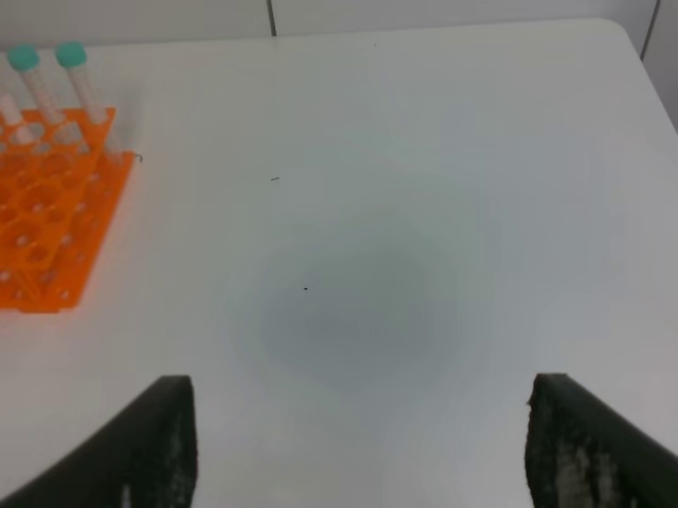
Would moving the gripper 20 centimeters in its pointing direction leave it still before the teal cap at (x=71, y=55)? (yes/no)
Answer: yes
How far off are the gripper fingertips from the test tube at (x=22, y=57)? A rough figure will do.
Answer: around 45 centimeters
What left-right and up-down translation of the end effector aligns it with the teal cap at (x=71, y=55), leaving depth alone? A rough figure will do.
Answer: left 18 centimeters / up 3 centimeters
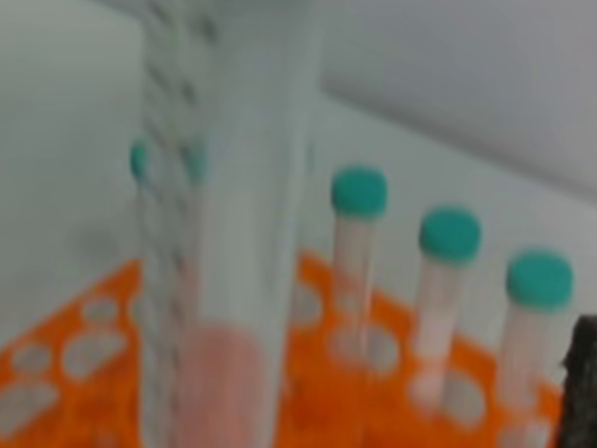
Would moving the gripper 10 centimeters in its pointing direction leave it still before the test tube at (x=448, y=231)? (yes/no)
Answer: yes
How far off are the gripper fingertips from the teal cap at (x=540, y=276)? A rough figure will do.
Answer: around 29 centimeters
